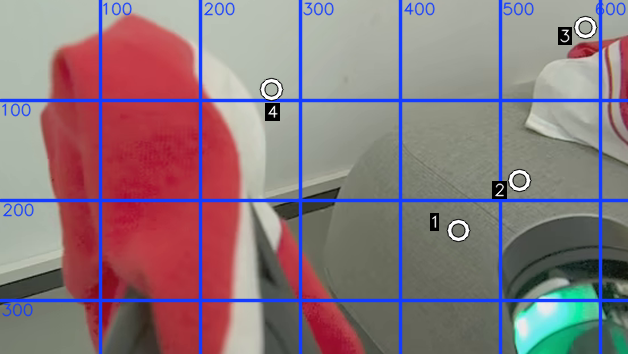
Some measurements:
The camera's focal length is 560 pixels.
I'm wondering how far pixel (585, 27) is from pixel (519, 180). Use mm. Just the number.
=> 743
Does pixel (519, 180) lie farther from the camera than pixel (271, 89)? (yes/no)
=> no
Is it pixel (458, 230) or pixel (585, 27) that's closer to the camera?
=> pixel (458, 230)
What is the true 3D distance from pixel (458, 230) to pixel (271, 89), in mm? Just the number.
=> 361
